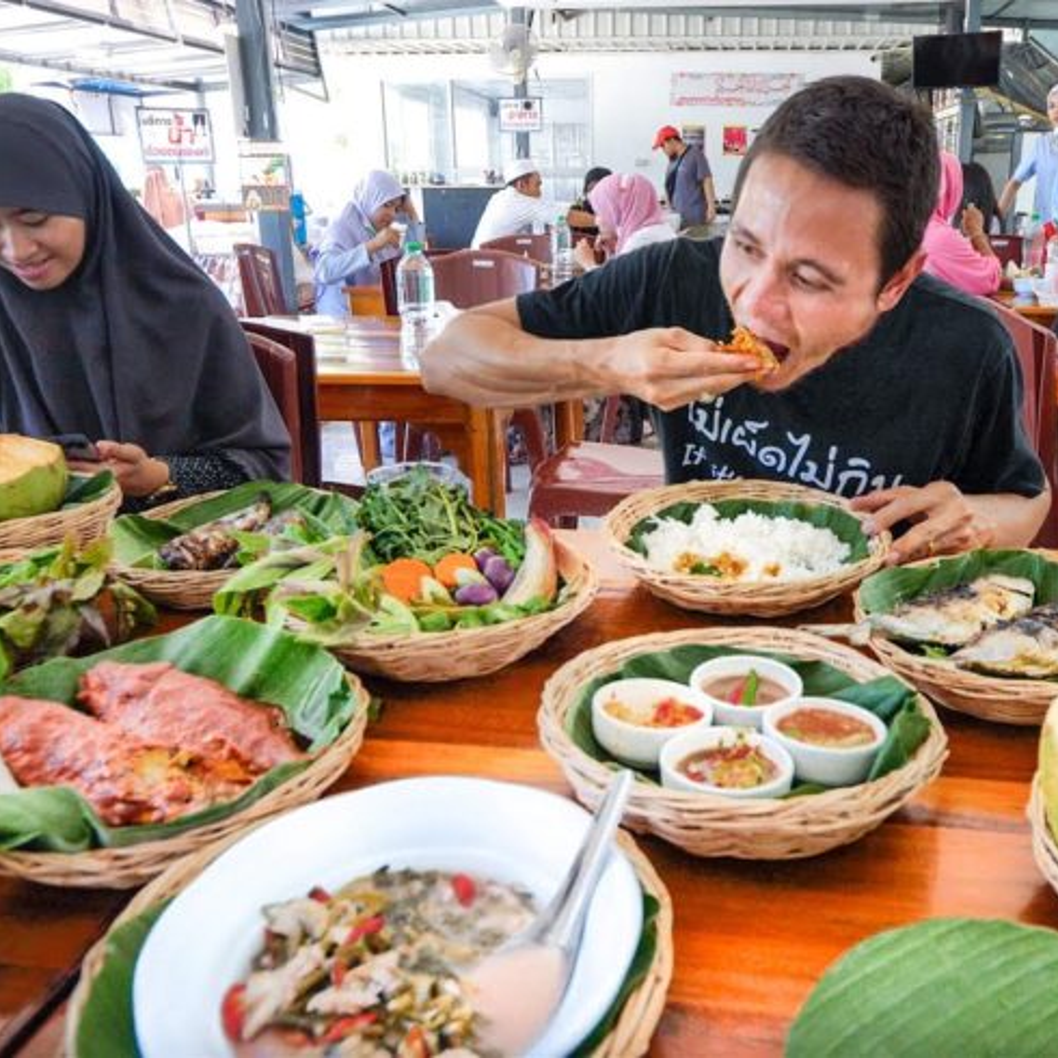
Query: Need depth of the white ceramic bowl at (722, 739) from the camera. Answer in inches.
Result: About 27.0 inches
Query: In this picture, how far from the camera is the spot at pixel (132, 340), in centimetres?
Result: About 148.4 centimetres
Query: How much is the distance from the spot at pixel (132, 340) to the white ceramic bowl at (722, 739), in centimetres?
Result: About 109.6 centimetres
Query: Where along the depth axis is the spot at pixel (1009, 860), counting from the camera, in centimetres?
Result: About 62.3 centimetres
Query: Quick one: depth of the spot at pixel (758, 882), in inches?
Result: About 24.2 inches
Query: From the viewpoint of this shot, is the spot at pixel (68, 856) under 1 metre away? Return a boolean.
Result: True
